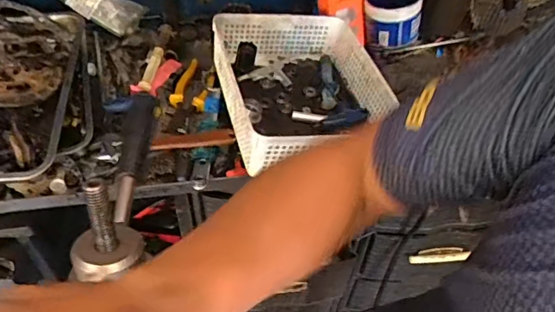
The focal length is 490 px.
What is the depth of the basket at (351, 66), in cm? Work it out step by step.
Edges: (236, 143), (383, 76)
Actual size ≈ 26.9 cm
Apparent size = √((383 - 236)² + (143 - 76)²) = 162 px
Distance from the camera = focal length · actual size / apparent size = 490 · 26.9 / 162 = 81.4 cm
